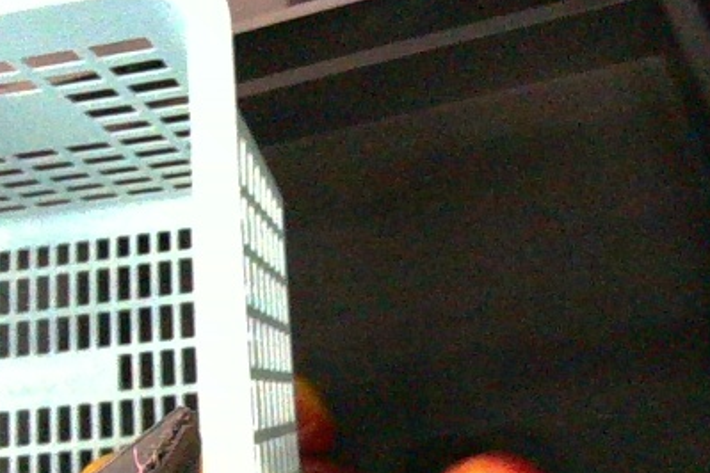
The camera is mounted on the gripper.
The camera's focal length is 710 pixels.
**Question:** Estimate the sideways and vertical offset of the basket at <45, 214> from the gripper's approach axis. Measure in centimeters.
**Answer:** left: 25.8; down: 12.1

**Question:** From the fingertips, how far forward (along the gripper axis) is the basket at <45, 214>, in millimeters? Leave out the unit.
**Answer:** 339

